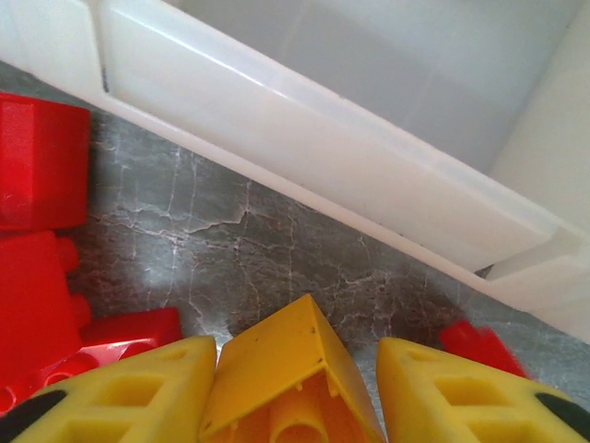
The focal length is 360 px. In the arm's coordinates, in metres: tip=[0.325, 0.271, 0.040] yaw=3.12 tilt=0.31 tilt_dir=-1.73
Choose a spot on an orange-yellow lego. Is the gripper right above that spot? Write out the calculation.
Orange-yellow lego: pixel (277, 368)
Spot straight below the gripper: (300, 354)
Gap right in the picture ≈ -0.006 m
Gap up in the picture ≈ 0.003 m
Picture right, in the arm's axes = (cos(yaw), sin(yaw)) = (cos(3.12), sin(3.12)) = (-1.000, 0.022)
Picture up, in the arm's axes = (-sin(yaw), cos(yaw)) = (-0.022, -1.000)
Move = gap right * picture right + gap up * picture up = -0.006 * (-1.000, 0.022) + 0.003 * (-0.022, -1.000) = (0.006, -0.003) m
Goal = tip + move = (0.325, 0.271) + (0.006, -0.003) = (0.331, 0.268) m
Length of the move = sqrt(0.006^2 + (-0.003)^2) = 0.007 m
Lined up (within 0.02 m)? 0.007 < 0.02, so yes
